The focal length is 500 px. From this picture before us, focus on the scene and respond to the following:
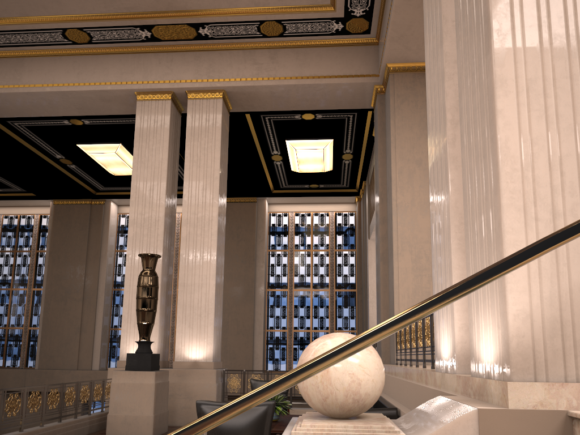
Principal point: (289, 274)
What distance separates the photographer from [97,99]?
1022 cm

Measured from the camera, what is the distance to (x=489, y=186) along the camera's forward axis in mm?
2749

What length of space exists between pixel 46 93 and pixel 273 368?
10061 mm

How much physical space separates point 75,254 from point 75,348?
310 centimetres

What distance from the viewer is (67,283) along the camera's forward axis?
16.5m

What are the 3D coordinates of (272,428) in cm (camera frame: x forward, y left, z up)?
(534, 19, -164)

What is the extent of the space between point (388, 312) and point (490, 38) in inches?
256

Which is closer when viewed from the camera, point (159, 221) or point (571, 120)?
point (571, 120)

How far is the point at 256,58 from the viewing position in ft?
31.8

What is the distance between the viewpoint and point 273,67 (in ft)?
31.6

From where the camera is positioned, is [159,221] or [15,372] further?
[15,372]

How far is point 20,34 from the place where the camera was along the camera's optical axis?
9564 mm

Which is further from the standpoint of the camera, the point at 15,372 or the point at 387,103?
the point at 15,372

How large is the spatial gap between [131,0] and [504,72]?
812cm

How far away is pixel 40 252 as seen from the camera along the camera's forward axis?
1741cm

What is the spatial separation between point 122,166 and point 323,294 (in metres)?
7.29

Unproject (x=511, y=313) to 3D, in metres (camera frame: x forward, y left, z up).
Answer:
(2.46, -1.09, -0.19)

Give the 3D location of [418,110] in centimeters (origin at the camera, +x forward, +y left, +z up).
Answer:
(870, -225, 287)

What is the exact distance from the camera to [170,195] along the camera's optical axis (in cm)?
983

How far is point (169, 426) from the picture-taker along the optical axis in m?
8.53

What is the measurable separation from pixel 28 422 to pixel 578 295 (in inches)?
689

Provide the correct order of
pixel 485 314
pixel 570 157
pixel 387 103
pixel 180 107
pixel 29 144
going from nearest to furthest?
1. pixel 570 157
2. pixel 485 314
3. pixel 387 103
4. pixel 180 107
5. pixel 29 144

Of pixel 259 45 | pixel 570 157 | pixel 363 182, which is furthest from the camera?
pixel 363 182
